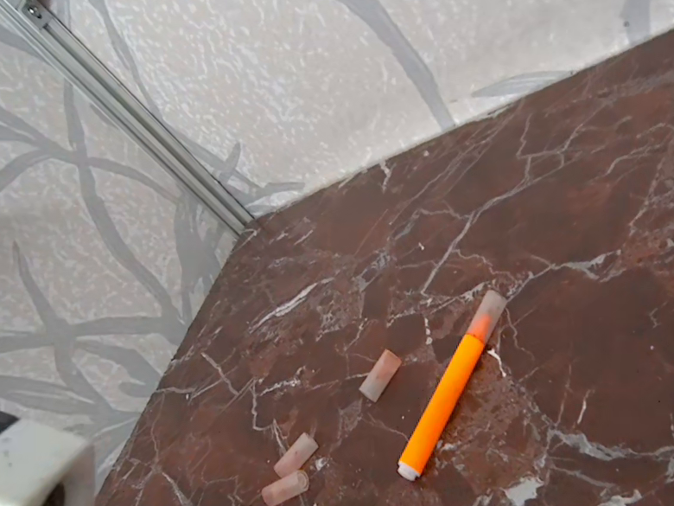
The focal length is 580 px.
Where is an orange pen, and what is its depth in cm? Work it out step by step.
Position in the image: (450, 392)
Opposite edges: (405, 477), (498, 293)
Apparent size = sqrt((498 - 405)^2 + (477 - 293)^2) = 206 px
Real size ≈ 13.5 cm
Distance = focal length * real size / apparent size = 580 * 13.5 / 206 = 38.0 cm
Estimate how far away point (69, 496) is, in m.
0.15
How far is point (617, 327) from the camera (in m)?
0.34
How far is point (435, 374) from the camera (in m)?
0.42
